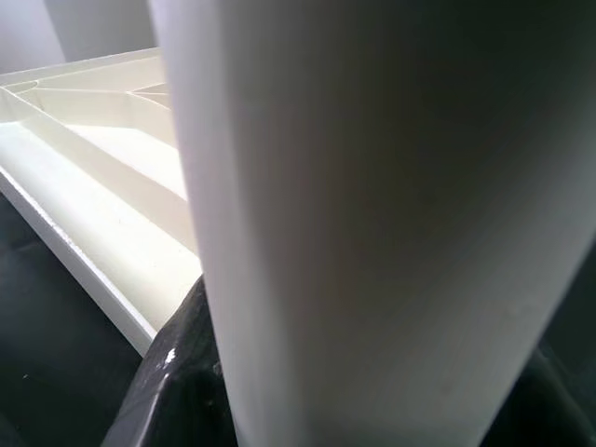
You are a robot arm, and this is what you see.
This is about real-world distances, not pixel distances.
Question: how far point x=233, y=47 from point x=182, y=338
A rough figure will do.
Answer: ~5 centimetres

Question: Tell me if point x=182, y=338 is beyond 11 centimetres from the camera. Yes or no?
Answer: no

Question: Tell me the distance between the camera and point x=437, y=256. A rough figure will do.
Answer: ~5 centimetres

